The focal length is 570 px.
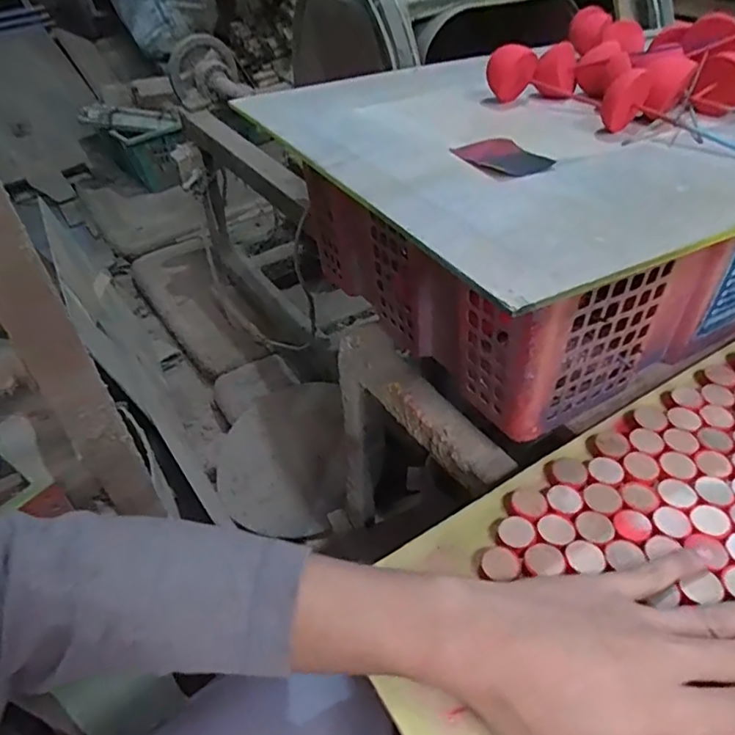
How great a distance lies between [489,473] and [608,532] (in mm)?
95

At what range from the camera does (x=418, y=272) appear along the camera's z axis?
42.1 centimetres

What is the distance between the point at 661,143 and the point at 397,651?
34.2cm

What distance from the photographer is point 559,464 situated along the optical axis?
0.38m

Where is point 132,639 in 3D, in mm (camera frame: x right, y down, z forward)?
(-114, 132, 276)

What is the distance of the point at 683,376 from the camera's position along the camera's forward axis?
1.452 feet

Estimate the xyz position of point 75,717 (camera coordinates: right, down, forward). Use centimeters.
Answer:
(-28.6, 34.2, 55.8)

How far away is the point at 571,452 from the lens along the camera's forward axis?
0.39 meters

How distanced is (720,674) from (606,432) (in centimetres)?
17.0

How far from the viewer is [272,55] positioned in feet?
7.85

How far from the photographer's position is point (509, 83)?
44.4 cm

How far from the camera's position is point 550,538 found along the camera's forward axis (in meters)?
0.34

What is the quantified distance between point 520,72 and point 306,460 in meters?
0.78

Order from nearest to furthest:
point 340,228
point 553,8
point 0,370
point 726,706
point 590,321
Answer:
point 726,706, point 590,321, point 0,370, point 340,228, point 553,8

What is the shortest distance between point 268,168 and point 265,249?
1.852 ft

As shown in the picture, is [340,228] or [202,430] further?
[202,430]

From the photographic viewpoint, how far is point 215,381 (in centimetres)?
130.6

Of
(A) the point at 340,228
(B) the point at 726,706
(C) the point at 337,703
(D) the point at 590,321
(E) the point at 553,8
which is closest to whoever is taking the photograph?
(B) the point at 726,706

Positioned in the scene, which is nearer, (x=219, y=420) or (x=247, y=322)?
(x=219, y=420)

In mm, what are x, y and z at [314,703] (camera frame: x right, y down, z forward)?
(-36, 225, 381)

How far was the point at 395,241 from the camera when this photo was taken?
42.3 cm

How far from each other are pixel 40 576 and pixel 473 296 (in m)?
0.29

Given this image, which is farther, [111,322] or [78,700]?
[111,322]
